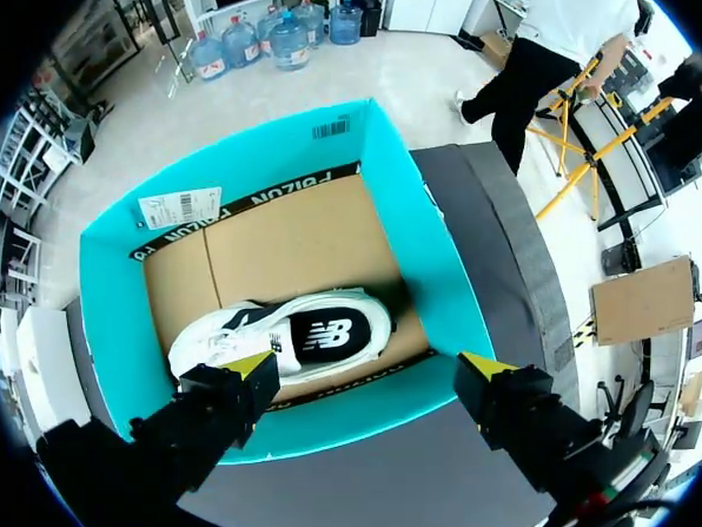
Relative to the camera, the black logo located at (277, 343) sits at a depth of 0.214 m.
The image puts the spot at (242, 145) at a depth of 0.211 m.
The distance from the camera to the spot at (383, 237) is 0.332 m.
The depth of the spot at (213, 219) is 0.317 m.
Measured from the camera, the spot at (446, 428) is 0.288 m away.
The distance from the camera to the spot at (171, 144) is 1.251 m.
